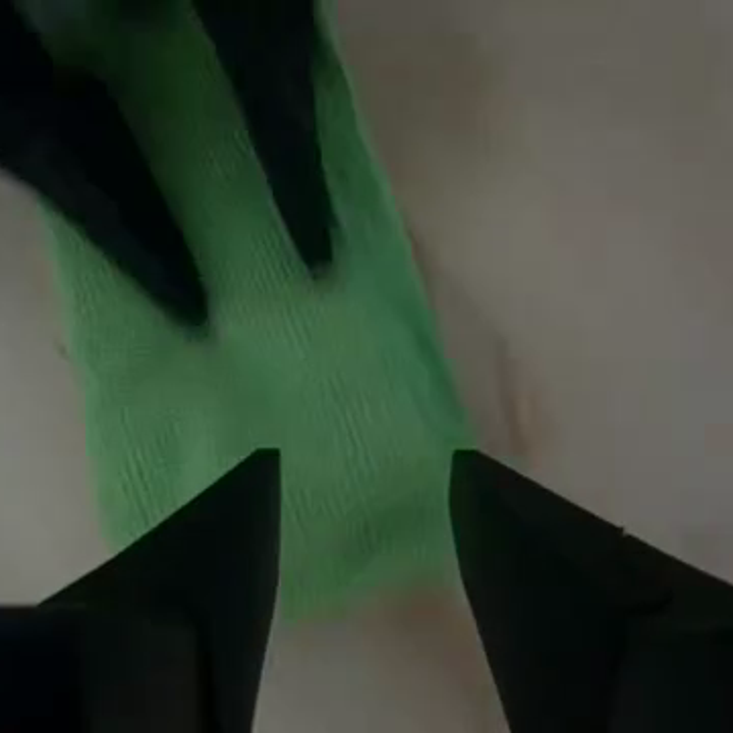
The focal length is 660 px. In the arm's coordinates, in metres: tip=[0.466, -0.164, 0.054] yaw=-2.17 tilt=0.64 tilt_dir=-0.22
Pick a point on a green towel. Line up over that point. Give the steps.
Green towel: at (310, 377)
Going straight down, the gripper lands at: (418, 501)
Gap right in the picture ≈ -0.025 m
Gap up in the picture ≈ 0.031 m
Picture right, in the arm's axes = (cos(yaw), sin(yaw)) = (cos(-2.17), sin(-2.17)) = (-0.564, -0.826)
Picture up, in the arm's axes = (-sin(yaw), cos(yaw)) = (0.826, -0.564)
Move = gap right * picture right + gap up * picture up = -0.025 * (-0.564, -0.826) + 0.031 * (0.826, -0.564) = (0.040, 0.003) m
New position = tip + move = (0.466, -0.164) + (0.040, 0.003) = (0.506, -0.161) m
Distance to move = sqrt(0.040^2 + 0.003^2) = 0.040 m
Lined up already (within 0.02 m)? 0.040 >= 0.02, so no
